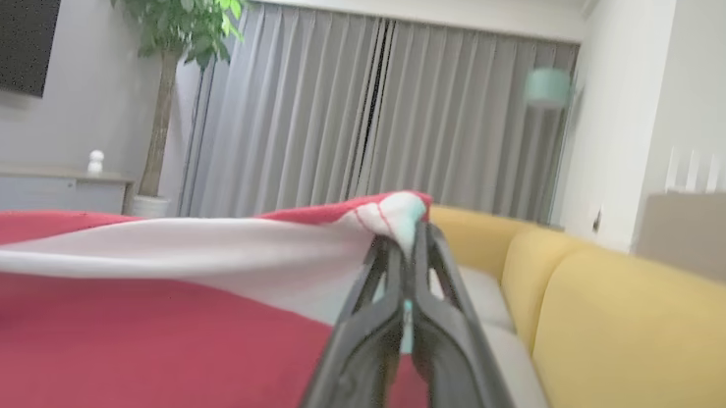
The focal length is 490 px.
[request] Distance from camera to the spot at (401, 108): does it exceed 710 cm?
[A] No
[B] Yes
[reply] A
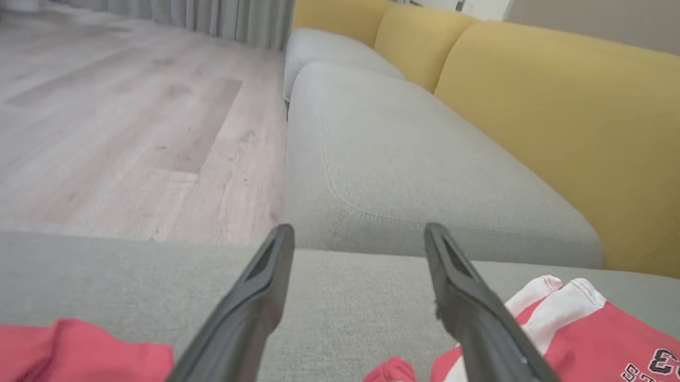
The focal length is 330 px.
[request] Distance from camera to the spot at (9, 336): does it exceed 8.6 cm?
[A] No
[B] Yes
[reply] B
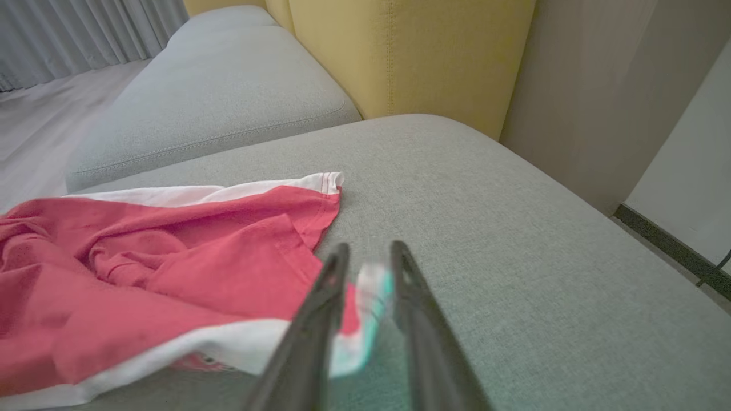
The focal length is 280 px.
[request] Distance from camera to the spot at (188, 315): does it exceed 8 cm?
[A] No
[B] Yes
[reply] B
